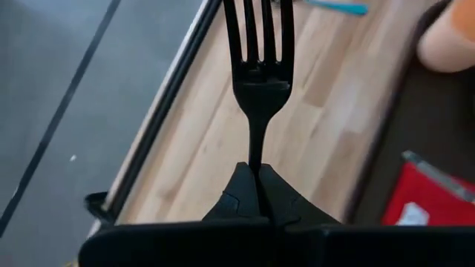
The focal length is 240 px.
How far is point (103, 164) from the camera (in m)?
1.47
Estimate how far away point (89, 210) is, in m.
0.46
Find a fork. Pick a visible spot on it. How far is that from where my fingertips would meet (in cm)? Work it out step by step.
Where the fingertips would meet: pixel (261, 177), depth ≈ 11.0 cm
Fork: pixel (263, 78), depth ≈ 10.4 cm
Forward = object depth - fingertip depth = 10.4 - 11.0 = -0.6 cm
Right of the fingertips ≈ 0.0 cm
Down from the fingertips ≈ -4.4 cm
Straight-line distance = √(forward² + right² + down²) = √((-0.6)² + 0.0² + (-4.4)²) = 4.4 cm
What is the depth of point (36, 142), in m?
1.62
